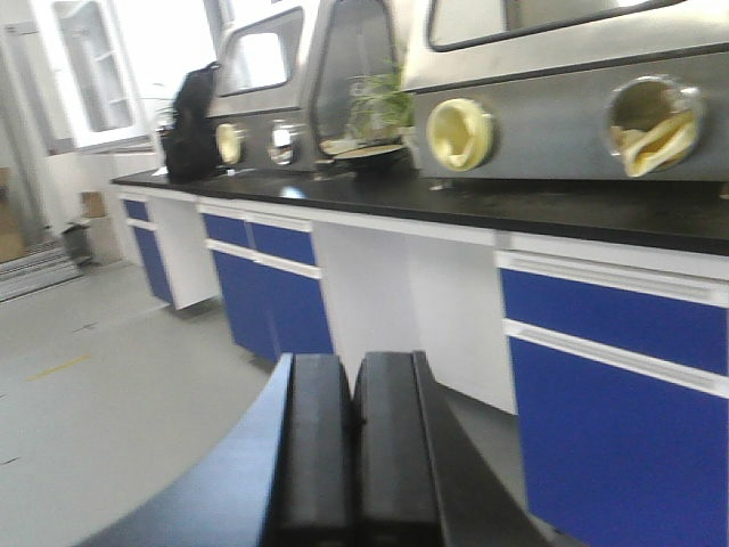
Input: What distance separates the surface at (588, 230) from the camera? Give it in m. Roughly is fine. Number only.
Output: 0.88
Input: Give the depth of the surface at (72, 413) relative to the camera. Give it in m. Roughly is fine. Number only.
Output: 2.20
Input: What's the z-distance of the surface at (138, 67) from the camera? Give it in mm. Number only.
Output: 3025
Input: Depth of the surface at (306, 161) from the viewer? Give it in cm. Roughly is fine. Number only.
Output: 184
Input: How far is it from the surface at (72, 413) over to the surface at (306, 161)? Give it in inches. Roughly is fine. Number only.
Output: 54
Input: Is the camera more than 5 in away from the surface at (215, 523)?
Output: Nope.
